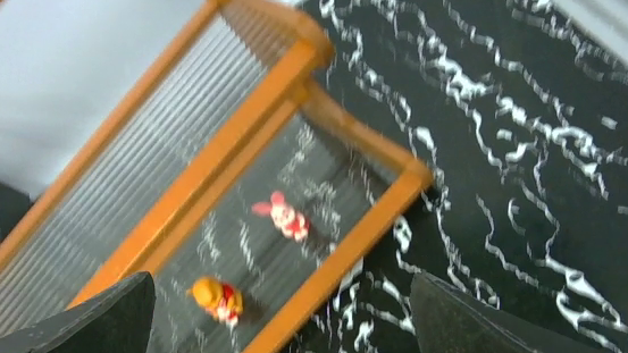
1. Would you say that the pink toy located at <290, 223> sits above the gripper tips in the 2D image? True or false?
True.
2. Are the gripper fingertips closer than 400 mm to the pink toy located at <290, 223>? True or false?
True.
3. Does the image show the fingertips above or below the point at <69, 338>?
Above.
